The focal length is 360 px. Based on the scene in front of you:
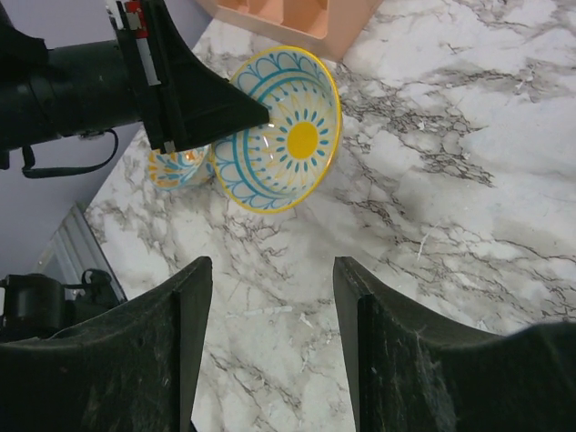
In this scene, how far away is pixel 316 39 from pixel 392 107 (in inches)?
4.97

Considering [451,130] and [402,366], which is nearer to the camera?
[402,366]

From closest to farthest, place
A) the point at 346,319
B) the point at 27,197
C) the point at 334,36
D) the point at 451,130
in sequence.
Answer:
the point at 346,319 < the point at 451,130 < the point at 334,36 < the point at 27,197

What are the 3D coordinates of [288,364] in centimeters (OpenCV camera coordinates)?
(0.1, 14.6, 35.0)

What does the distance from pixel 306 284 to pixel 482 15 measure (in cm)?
32.1

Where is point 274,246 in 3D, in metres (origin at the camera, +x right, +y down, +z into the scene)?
(-0.015, 0.034, 0.404)

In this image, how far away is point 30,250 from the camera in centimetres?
68.8

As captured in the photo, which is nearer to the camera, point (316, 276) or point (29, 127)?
point (29, 127)

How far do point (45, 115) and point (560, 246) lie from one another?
36.7 cm

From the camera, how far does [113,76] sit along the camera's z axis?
0.763 ft

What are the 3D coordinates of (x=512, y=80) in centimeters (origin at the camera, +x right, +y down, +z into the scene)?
(20.1, -12.1, 31.6)

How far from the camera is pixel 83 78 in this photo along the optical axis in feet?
0.742

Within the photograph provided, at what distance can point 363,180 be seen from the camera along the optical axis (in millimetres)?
367

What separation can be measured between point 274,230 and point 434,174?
0.180 metres

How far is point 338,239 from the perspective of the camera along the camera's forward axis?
362 millimetres

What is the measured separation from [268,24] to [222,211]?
0.254 meters

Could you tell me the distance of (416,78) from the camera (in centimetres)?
37.0

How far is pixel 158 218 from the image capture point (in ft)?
1.755

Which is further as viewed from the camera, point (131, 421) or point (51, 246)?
point (51, 246)

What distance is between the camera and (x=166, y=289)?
0.104m

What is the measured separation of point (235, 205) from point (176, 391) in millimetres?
364

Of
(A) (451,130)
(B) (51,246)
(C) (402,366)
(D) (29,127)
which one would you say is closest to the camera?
(C) (402,366)

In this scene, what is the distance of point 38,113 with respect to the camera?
22.2 cm
